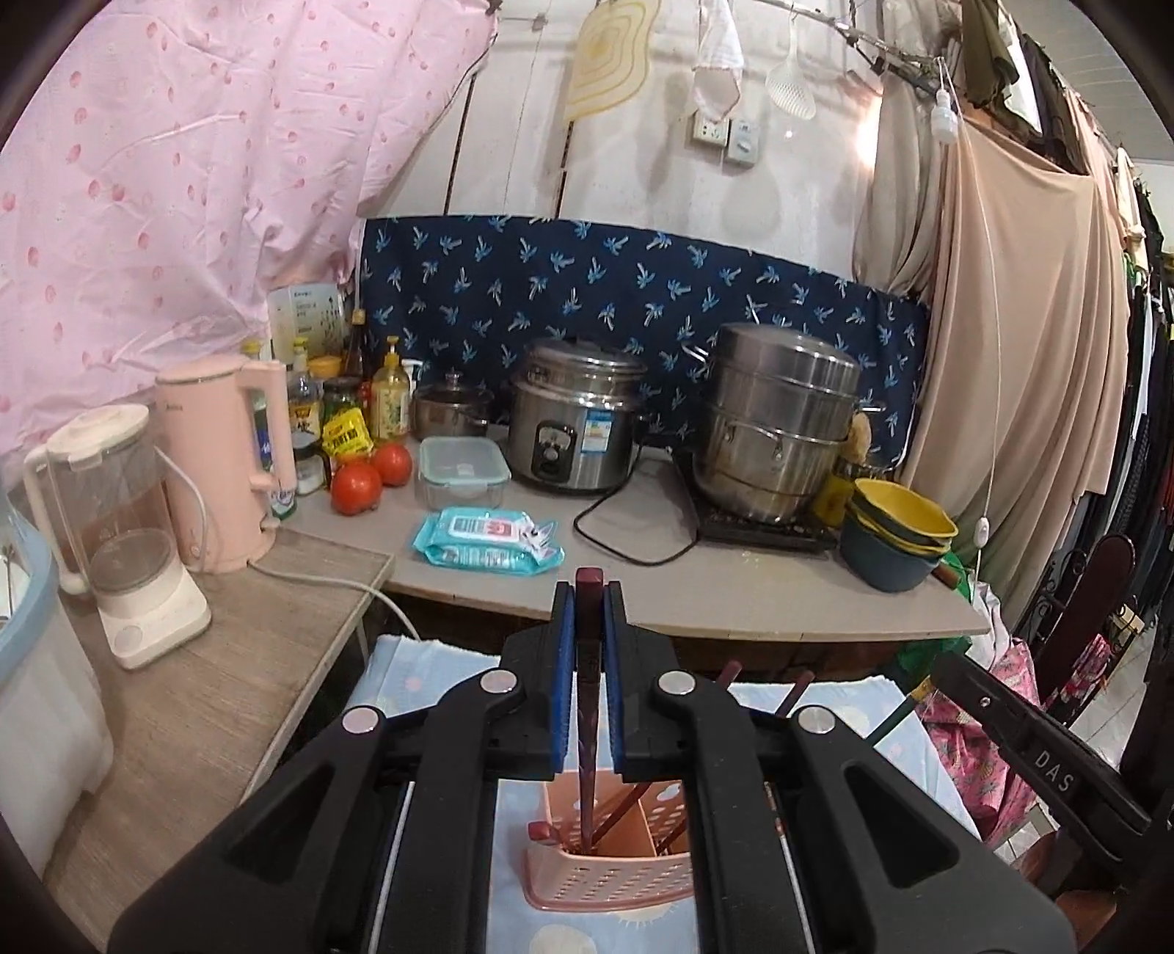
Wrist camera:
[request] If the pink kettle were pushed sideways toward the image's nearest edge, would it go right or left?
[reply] Left
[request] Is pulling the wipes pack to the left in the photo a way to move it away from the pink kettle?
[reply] No
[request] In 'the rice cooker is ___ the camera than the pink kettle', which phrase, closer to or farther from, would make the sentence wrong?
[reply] Closer to
